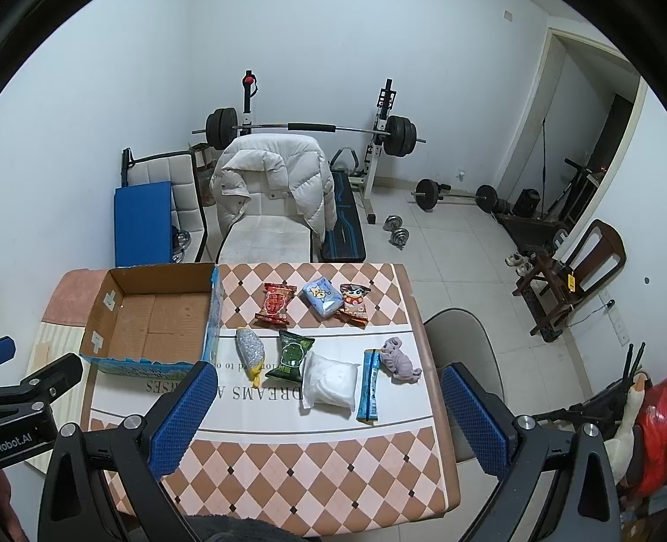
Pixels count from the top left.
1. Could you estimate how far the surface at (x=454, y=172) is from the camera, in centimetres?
248.3 centimetres
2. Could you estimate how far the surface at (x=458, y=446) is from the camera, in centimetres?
46.5 centimetres
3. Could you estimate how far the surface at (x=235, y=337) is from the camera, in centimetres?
59.7 centimetres
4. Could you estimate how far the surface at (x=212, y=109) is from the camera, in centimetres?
175.8 centimetres
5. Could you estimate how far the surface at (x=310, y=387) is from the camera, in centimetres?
50.6 centimetres
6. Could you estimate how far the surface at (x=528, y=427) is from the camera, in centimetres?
6.2 centimetres
